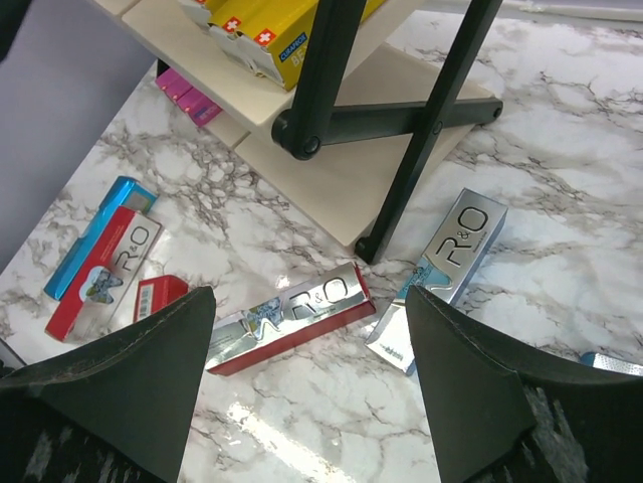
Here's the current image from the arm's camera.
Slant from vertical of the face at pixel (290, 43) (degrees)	1 deg
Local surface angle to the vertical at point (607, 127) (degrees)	90 deg
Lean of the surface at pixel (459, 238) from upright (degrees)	90 deg
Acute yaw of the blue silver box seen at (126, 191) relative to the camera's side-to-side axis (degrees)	58 deg
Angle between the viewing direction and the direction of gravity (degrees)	30 deg
